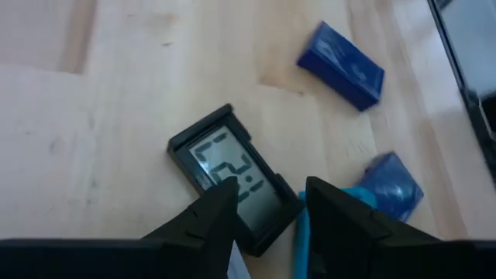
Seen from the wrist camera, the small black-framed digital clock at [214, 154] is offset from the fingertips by 3 centimeters to the left.
